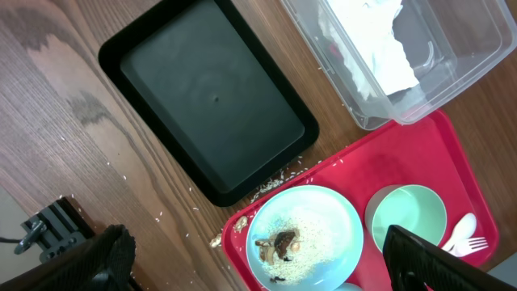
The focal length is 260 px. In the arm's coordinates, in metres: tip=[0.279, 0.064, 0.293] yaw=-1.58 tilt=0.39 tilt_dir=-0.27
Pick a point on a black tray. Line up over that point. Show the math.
Black tray: at (189, 65)
Spot straight below the gripper: (236, 151)
Gap right in the picture ~ -0.071 m
Gap up in the picture ~ 0.127 m
Picture right, in the arm's axes = (cos(yaw), sin(yaw)) = (cos(-1.58), sin(-1.58)) = (-0.009, -1.000)
Picture up, in the arm's axes = (-sin(yaw), cos(yaw)) = (1.000, -0.009)
Move = gap right * picture right + gap up * picture up = -0.071 * (-0.009, -1.000) + 0.127 * (1.000, -0.009) = (0.128, 0.070) m
New position = tip + move = (0.279, 0.064) + (0.128, 0.070) = (0.407, 0.134) m
Length of the move = sqrt(0.128**2 + 0.070**2) = 0.146 m
Already lined up (within 0.02 m)? 0.146 >= 0.02, so no
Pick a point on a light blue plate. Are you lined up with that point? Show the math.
Light blue plate: at (317, 198)
Spot straight below the gripper: (236, 151)
Gap right in the picture ~ 0.127 m
Gap up in the picture ~ -0.074 m
Picture right, in the arm's axes = (cos(yaw), sin(yaw)) = (cos(-1.58), sin(-1.58)) = (-0.009, -1.000)
Picture up, in the arm's axes = (-sin(yaw), cos(yaw)) = (1.000, -0.009)
Move = gap right * picture right + gap up * picture up = 0.127 * (-0.009, -1.000) + (-0.074) * (1.000, -0.009) = (-0.075, -0.126) m
New position = tip + move = (0.279, 0.064) + (-0.075, -0.126) = (0.204, -0.062) m
Length of the move = sqrt((-0.075)**2 + (-0.126)**2) = 0.147 m
Lined up (within 0.02 m)? 0.147 >= 0.02, so no
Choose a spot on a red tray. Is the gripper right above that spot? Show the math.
Red tray: at (405, 154)
Spot straight below the gripper: (236, 151)
Gap right in the picture ~ 0.277 m
Gap up in the picture ~ -0.004 m
Picture right, in the arm's axes = (cos(yaw), sin(yaw)) = (cos(-1.58), sin(-1.58)) = (-0.009, -1.000)
Picture up, in the arm's axes = (-sin(yaw), cos(yaw)) = (1.000, -0.009)
Move = gap right * picture right + gap up * picture up = 0.277 * (-0.009, -1.000) + (-0.004) * (1.000, -0.009) = (-0.006, -0.277) m
New position = tip + move = (0.279, 0.064) + (-0.006, -0.277) = (0.273, -0.213) m
Length of the move = sqrt((-0.006)**2 + (-0.277)**2) = 0.277 m
Lined up (within 0.02 m)? 0.277 >= 0.02, so no
